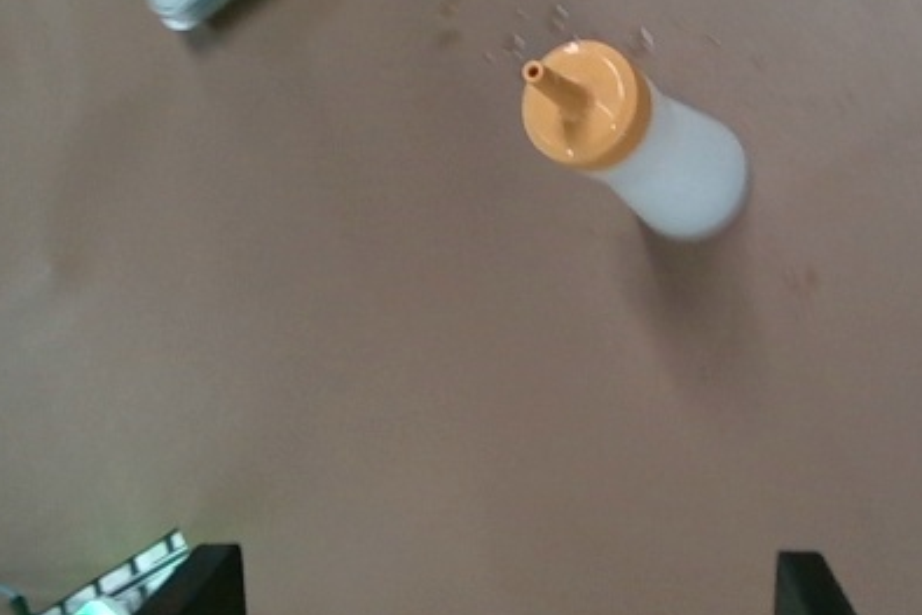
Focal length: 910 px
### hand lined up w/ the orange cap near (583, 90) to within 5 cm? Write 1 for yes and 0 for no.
0

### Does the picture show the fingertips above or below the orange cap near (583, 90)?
below

